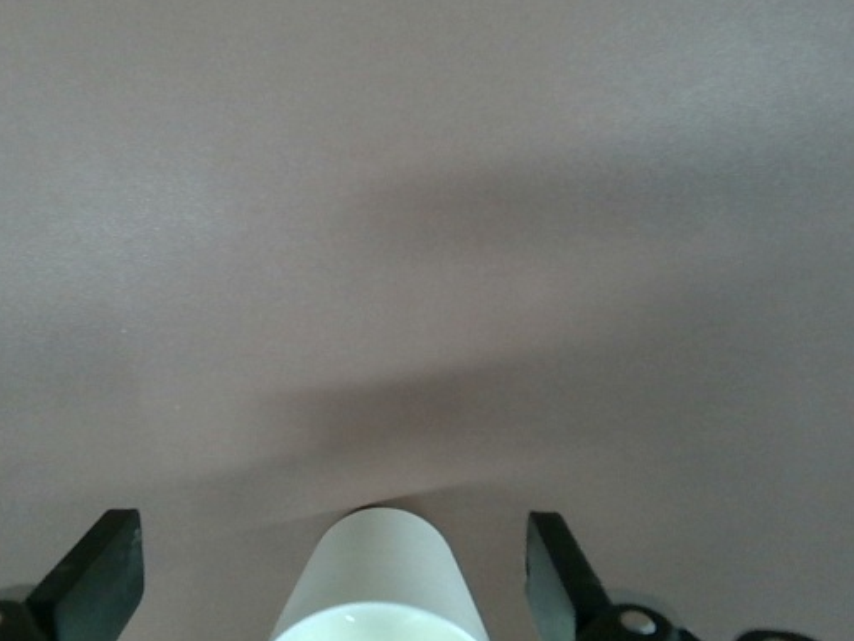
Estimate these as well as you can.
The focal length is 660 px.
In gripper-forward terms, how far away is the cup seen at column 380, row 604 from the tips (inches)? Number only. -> 0.5
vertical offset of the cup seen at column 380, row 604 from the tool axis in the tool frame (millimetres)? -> down: 22
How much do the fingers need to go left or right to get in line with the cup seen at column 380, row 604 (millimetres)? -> right: 12
